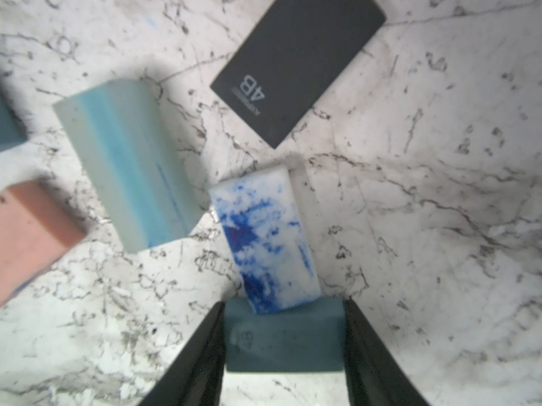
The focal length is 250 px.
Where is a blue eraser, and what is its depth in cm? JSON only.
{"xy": [255, 202], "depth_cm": 7.6}
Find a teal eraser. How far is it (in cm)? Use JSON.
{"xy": [292, 340], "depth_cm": 8.3}
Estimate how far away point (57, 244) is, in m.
0.080
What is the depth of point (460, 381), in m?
0.104
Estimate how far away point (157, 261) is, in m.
0.092
